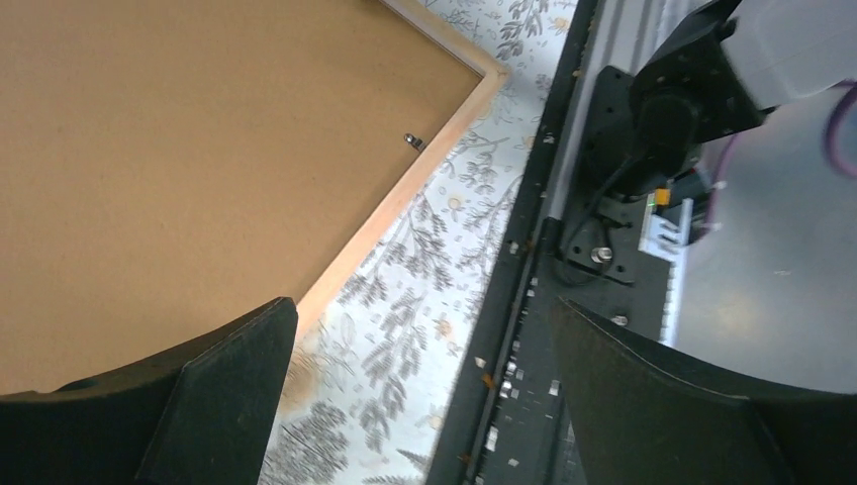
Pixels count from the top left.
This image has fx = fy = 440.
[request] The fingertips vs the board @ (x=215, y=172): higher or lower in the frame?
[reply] lower
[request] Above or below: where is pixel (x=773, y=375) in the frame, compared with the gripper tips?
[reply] below
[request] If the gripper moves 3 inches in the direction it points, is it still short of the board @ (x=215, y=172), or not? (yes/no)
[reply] yes
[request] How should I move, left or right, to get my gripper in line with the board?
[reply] left
